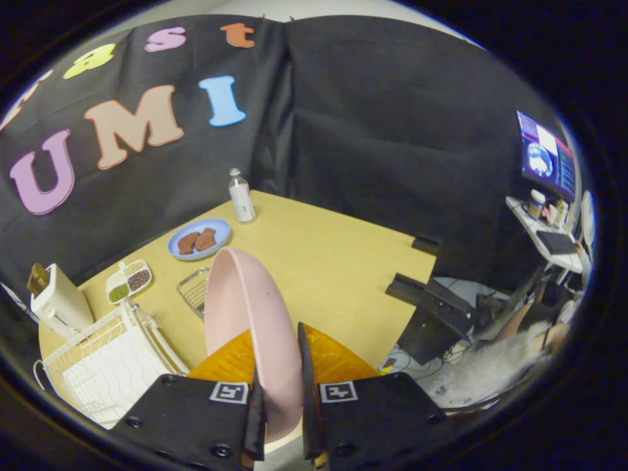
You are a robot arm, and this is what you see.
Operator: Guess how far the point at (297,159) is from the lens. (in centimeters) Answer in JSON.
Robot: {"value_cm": 117.5}
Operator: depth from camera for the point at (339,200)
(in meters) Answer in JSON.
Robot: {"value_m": 1.198}
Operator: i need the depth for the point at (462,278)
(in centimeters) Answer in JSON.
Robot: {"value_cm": 89.8}
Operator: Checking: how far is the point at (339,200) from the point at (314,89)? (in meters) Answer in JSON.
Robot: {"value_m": 0.750}
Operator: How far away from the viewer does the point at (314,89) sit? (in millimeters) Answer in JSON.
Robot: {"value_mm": 893}
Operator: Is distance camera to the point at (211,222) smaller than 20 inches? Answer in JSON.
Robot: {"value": false}
